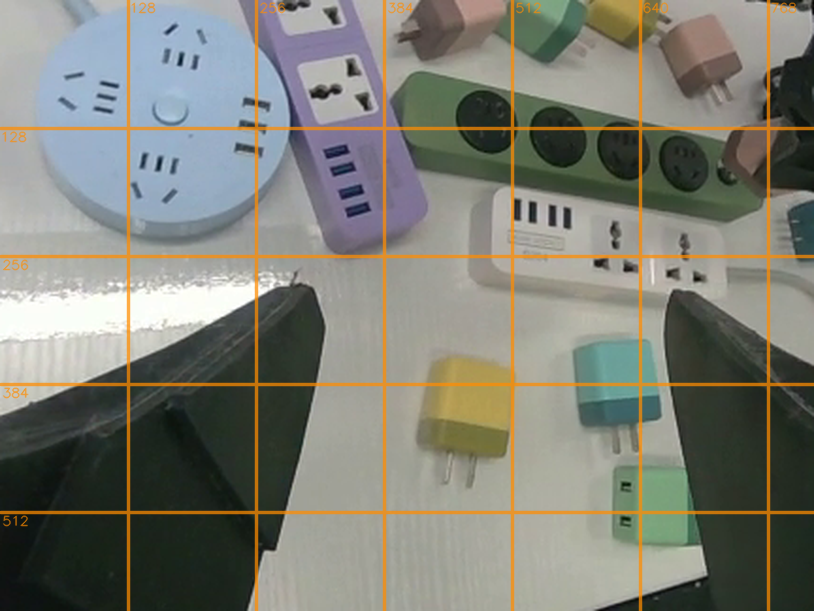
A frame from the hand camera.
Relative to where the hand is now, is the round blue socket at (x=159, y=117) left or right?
left
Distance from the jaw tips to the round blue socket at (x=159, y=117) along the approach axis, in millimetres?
162
